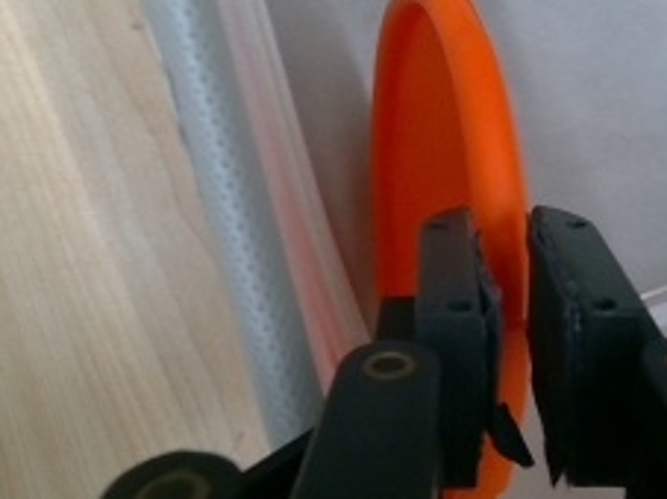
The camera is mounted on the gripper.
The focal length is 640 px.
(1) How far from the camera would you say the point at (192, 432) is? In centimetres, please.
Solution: Somewhere near 28 cm.
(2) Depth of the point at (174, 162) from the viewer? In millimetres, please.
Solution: The depth is 259 mm.
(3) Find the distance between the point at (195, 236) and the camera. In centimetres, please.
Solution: It's about 26 cm away.
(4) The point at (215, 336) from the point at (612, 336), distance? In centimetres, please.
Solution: They're about 21 cm apart.
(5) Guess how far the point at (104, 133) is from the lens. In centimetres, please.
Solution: The camera is 26 cm from the point at (104, 133).
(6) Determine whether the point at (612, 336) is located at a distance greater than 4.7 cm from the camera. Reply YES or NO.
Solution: YES
